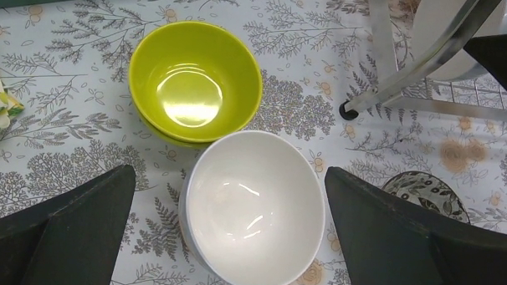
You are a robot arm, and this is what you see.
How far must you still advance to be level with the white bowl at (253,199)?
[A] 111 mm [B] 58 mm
[B]
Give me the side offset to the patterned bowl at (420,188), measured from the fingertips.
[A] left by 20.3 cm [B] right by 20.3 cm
[B]
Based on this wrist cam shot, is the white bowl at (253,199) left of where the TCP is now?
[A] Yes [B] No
[B]
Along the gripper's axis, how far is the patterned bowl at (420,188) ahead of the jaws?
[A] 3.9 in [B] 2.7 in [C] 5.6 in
[A]
